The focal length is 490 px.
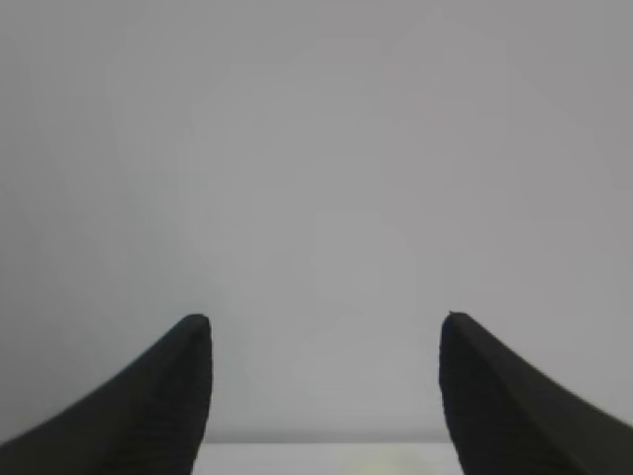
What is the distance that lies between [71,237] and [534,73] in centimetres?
57.4

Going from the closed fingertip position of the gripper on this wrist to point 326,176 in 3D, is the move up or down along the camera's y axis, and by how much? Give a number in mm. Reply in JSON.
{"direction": "up", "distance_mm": 85}

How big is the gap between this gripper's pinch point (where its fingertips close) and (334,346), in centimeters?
53.9

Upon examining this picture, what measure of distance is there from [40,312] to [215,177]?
289mm

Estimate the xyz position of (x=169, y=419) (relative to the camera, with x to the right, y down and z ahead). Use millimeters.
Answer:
(-27, 37, 91)

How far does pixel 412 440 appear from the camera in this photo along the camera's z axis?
0.68 meters

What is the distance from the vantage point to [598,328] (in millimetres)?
617

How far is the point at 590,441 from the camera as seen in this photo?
68 millimetres

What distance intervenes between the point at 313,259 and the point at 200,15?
31.0 centimetres

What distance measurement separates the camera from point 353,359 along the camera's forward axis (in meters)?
0.65

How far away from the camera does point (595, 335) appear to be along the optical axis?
62.0cm

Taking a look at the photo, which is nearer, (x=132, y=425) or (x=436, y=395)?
(x=132, y=425)

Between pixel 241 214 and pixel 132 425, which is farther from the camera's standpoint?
pixel 241 214

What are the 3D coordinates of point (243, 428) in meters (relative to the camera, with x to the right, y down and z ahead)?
(-0.103, 0.292, 0.690)

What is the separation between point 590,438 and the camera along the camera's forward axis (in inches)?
2.70

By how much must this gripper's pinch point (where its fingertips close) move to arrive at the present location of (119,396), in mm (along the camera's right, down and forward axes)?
(-35, -3, -39)

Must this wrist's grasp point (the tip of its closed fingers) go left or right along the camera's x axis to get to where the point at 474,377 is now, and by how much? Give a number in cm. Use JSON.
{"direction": "right", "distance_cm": 2.9}

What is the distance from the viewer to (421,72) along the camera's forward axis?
0.55 m

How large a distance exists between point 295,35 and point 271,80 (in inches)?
2.19

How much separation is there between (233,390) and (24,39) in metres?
0.50

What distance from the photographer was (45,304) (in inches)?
24.57

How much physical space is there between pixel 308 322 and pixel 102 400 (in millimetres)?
563

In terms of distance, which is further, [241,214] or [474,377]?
[241,214]

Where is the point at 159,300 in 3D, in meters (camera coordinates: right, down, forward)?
(-0.200, 0.101, 0.623)

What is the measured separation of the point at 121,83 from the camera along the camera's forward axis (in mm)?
559
